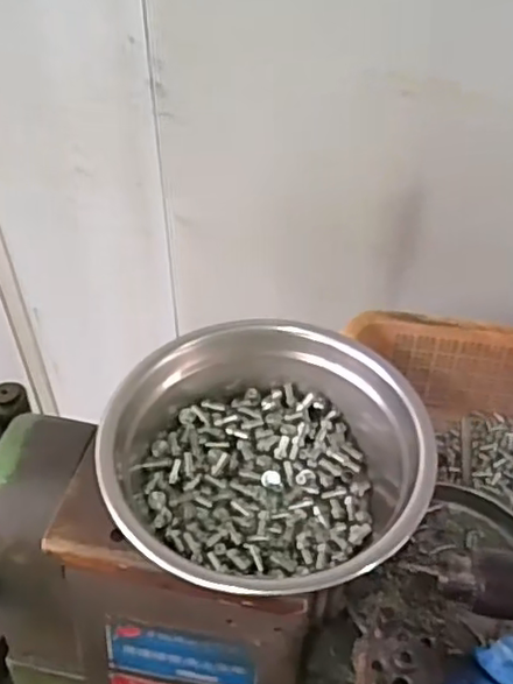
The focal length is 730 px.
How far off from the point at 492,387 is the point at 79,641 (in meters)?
0.488

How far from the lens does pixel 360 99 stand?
69.3cm

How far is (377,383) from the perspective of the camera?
416 mm

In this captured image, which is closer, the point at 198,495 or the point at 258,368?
the point at 198,495

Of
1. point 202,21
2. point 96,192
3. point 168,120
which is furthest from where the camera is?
point 96,192

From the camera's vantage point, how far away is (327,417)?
0.442 m

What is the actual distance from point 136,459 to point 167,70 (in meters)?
0.441

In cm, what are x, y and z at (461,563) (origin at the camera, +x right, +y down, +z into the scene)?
(12.5, 13.6, 44.0)

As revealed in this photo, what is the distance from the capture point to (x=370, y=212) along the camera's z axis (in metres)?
0.769

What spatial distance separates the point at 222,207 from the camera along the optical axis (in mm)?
799

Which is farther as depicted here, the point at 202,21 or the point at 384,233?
the point at 384,233

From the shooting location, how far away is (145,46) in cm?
69.8

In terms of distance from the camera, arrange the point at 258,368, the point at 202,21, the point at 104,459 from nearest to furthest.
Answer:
the point at 104,459 < the point at 258,368 < the point at 202,21

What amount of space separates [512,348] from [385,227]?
0.605ft

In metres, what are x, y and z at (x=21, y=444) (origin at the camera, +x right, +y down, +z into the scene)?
(-0.145, 0.064, 0.451)

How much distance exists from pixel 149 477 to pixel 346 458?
11.5cm

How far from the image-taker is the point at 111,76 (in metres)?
0.725

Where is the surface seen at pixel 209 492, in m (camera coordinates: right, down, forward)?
(-0.026, 0.084, 0.406)

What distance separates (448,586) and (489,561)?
29mm

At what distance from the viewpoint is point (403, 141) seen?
0.729 meters

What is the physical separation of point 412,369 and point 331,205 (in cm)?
19.0

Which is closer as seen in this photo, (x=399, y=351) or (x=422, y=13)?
(x=422, y=13)

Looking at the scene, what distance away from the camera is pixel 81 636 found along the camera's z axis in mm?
473
